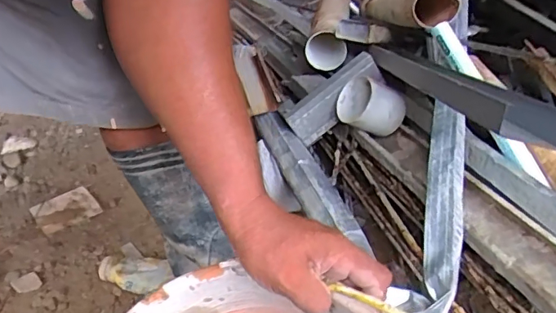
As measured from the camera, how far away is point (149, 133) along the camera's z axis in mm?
516

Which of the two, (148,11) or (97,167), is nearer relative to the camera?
(148,11)

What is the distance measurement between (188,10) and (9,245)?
0.677m

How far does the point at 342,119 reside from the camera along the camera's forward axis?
0.954 meters

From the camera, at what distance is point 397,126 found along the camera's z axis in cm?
92.4

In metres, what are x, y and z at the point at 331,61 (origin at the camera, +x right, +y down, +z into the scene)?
(0.117, -0.208, 1.083)

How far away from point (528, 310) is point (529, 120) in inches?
9.49

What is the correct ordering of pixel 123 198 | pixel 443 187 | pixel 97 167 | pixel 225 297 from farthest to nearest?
1. pixel 97 167
2. pixel 123 198
3. pixel 443 187
4. pixel 225 297

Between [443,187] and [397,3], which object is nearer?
[443,187]

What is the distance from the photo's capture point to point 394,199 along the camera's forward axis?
0.878 metres

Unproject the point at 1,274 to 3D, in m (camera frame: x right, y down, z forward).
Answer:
(-0.463, 0.197, 0.794)

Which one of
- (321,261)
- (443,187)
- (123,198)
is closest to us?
(321,261)

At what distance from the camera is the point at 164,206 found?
0.564 meters

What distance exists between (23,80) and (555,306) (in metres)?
0.625

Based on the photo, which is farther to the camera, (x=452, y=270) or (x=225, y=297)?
(x=452, y=270)

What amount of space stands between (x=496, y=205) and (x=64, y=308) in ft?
2.209

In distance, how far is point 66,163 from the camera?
110.3 cm

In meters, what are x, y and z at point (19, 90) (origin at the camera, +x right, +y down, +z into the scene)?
(-0.267, -0.068, 0.491)

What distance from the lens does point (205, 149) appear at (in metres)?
0.395

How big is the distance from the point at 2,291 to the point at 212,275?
1.697ft

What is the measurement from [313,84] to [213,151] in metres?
0.712

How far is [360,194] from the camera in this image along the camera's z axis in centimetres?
93.9

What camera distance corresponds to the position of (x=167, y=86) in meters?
0.397
